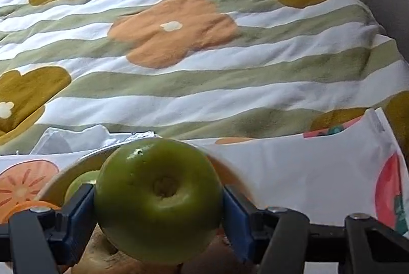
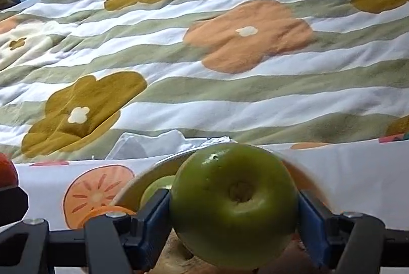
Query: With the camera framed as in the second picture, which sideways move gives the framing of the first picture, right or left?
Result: right
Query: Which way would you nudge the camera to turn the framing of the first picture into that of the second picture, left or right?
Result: left
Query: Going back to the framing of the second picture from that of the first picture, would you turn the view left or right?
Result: left
